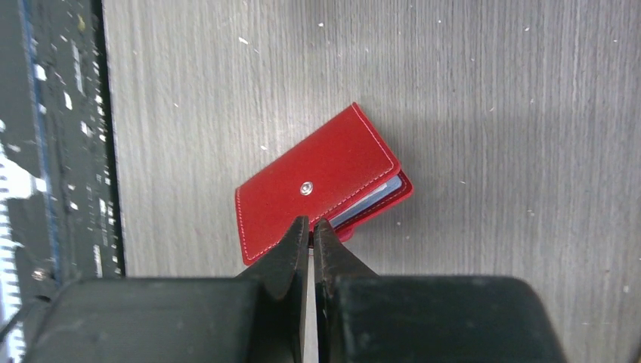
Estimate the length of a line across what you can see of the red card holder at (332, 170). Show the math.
Physical size ≈ 10.2 cm
Opposite edges: (241, 251), (387, 145)
Size in pixels = √((387 − 241)² + (251 − 145)²) = 180 px
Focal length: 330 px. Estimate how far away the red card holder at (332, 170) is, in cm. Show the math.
Distance = focal length × physical size / size in pixels = 330 × 10.2 / 180 = 18.7 cm
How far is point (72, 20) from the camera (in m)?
0.258
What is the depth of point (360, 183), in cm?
17.1
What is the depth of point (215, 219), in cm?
25.7
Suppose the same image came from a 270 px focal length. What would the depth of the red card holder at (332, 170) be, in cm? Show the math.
Distance = focal length × physical size / size in pixels = 270 × 10.2 / 180 = 15.3 cm
